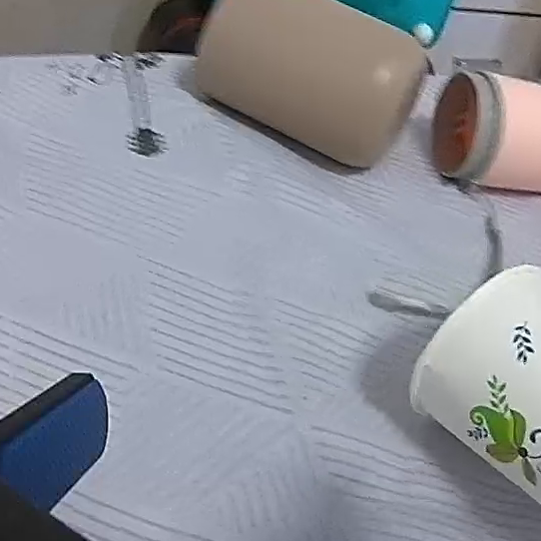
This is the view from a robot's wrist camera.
Taking the tan tumbler located at [308, 66] as the fixed target, in which direction, right or left, must the white paper cup located at [508, 372] travel within the frame?
left
In this photo, which way must the white paper cup located at [508, 372] travel vertically to reach the tan tumbler located at [308, 66]: up or down?
up
Is the tan tumbler located at [308, 66] too wide to fit between gripper fingers that open to 10 centimeters? Return a boolean.
false
